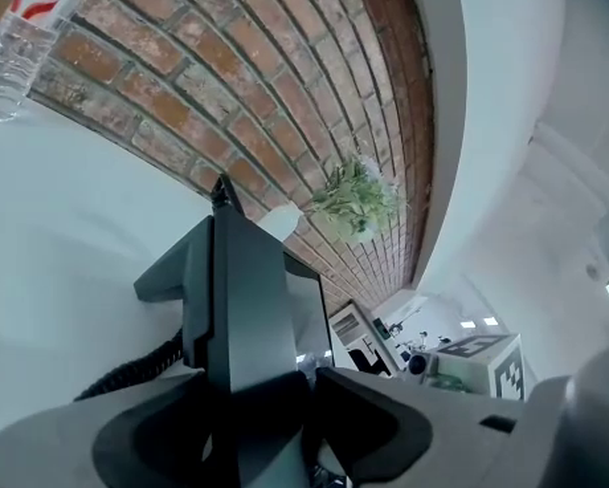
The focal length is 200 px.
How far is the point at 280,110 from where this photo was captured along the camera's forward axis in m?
0.373

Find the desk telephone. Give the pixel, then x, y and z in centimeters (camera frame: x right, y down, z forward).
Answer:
(240,295), at (-3.0, 2.4, 8.8)

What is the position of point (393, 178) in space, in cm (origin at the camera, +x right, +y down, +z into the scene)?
(34.1, -25.1, 75.7)

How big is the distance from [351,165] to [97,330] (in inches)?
16.38

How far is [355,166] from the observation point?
37.5cm

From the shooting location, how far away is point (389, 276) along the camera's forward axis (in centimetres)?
178.8

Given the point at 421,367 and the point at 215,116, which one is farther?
the point at 215,116

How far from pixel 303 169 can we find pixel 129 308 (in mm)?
481

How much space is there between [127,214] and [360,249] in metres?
0.994

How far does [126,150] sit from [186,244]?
0.317 m

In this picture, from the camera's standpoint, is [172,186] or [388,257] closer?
[172,186]

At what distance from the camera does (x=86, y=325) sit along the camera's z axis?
0.220 ft

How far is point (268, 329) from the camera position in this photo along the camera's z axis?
0.095m

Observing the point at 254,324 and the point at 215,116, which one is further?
the point at 215,116

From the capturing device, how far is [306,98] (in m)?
0.386

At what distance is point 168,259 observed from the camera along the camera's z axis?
10.4 centimetres

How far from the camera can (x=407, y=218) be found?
1.083m

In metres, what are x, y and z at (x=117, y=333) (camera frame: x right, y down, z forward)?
(-0.115, 0.054, 0.082)
